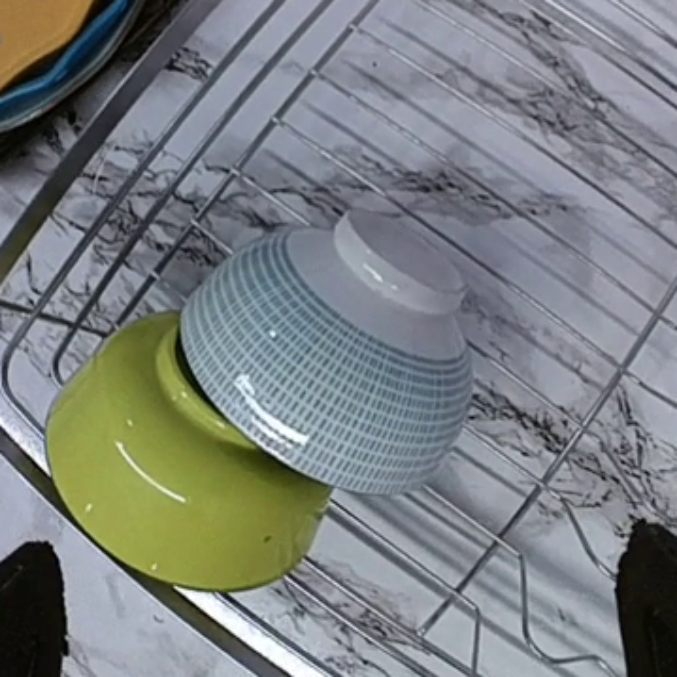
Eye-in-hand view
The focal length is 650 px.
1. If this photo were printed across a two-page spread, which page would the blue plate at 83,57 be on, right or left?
left
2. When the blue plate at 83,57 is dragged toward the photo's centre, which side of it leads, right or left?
right
